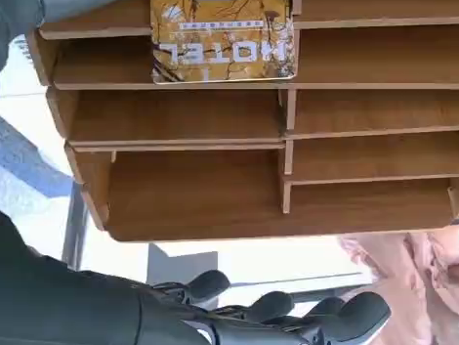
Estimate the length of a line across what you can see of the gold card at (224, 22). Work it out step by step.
Physical size ~ 5.2 cm
Opposite edges: (152, 27), (290, 18)
Apparent size = sqrt((290 - 152)**2 + (27 - 18)**2) = 138 px
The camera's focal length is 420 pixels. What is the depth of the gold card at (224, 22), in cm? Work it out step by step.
Depth = focal length * physical size / apparent size = 420 * 5.2 / 138 = 15.8 cm
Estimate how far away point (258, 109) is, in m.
0.205
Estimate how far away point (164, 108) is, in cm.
20.2
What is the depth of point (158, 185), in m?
0.240
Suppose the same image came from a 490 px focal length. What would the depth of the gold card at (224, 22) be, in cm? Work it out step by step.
Depth = focal length * physical size / apparent size = 490 * 5.2 / 138 = 18.5 cm
